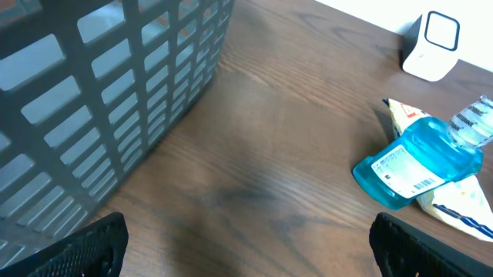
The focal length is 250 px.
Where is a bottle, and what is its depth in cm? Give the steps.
Location: (434, 157)
Edge pixels: (415, 121), (443, 183)
Size in pixels = √((443 - 415)² + (183 - 121)²) = 68 px
Physical size ≈ 7.1 cm
Distance = focal length × physical size / size in pixels = 250 × 7.1 / 68 = 26.1 cm
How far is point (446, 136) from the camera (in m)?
0.250
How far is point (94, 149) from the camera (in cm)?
19.2
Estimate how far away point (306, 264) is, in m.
0.282
